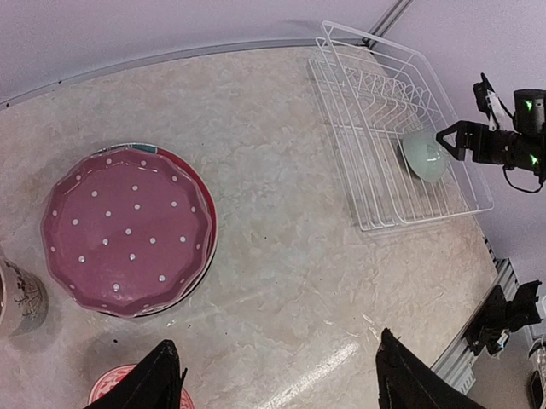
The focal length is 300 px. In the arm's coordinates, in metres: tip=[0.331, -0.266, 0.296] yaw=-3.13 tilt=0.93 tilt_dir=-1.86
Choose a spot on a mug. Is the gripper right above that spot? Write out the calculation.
Mug: pixel (23, 296)
Where the gripper would land: (192, 335)
Offset right in the image ≈ -0.181 m
Offset up in the image ≈ 0.017 m
Image right, in the arm's axes = (cos(yaw), sin(yaw)) = (cos(-3.13), sin(-3.13)) = (-1.000, -0.012)
Image up, in the arm's axes = (-sin(yaw), cos(yaw)) = (0.012, -1.000)
Move = offset right * image right + offset up * image up = -0.181 * (-1.000, -0.012) + 0.017 * (0.012, -1.000) = (0.181, -0.015) m
New position = tip + move = (0.331, -0.266) + (0.181, -0.015) = (0.512, -0.281) m
Distance to move = sqrt(0.181^2 + (-0.015)^2) = 0.182 m
Lined up (within 0.02 m)? 0.182 >= 0.02, so no
